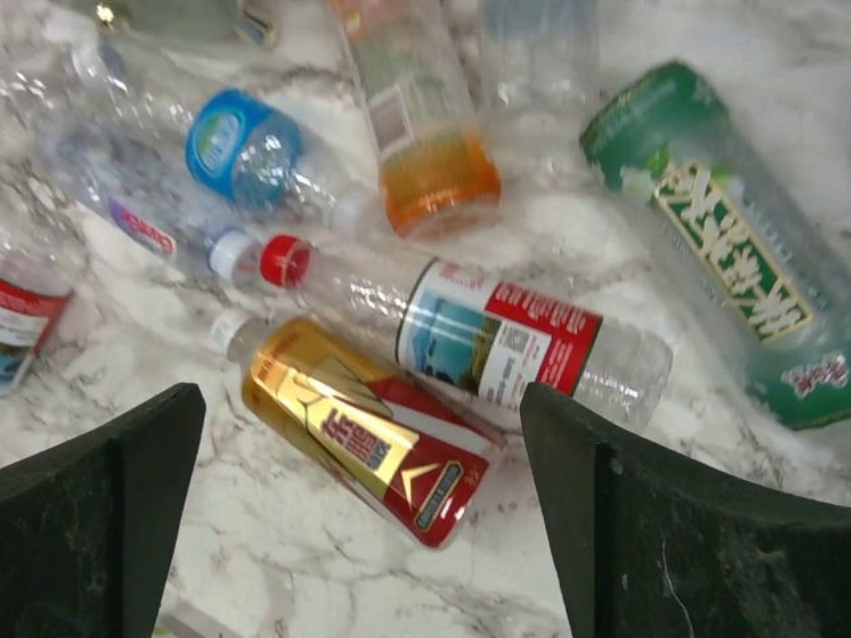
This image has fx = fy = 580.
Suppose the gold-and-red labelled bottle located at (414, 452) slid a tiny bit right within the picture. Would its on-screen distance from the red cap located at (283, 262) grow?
Yes
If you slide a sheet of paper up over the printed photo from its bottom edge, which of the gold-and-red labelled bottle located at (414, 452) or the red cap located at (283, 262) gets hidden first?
The gold-and-red labelled bottle
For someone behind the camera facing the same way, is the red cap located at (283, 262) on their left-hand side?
Yes
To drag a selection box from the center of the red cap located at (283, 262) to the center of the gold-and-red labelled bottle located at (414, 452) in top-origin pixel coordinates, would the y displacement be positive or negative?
Positive
